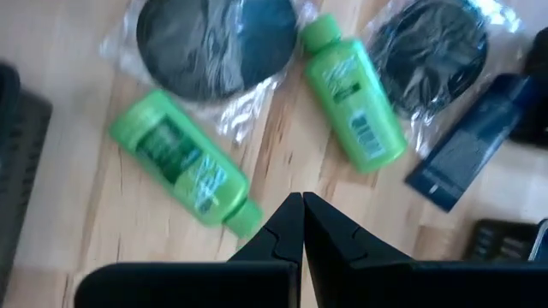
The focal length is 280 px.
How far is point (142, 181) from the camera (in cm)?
17.4
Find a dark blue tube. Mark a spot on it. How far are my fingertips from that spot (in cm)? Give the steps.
Where the fingertips would meet: at (306, 201), depth ≈ 10.9 cm
Dark blue tube: at (467, 140), depth ≈ 19.5 cm
Ahead = object depth - fingertip depth = 19.5 - 10.9 = 8.6 cm
Right of the fingertips ≈ 12.2 cm
Down from the fingertips ≈ -2.8 cm
Total distance = sqrt(ahead^2 + right^2 + down^2) = sqrt(8.6^2 + 12.2^2 + (-2.8)^2) = 15.2 cm
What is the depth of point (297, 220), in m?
0.079
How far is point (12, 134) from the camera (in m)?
0.123
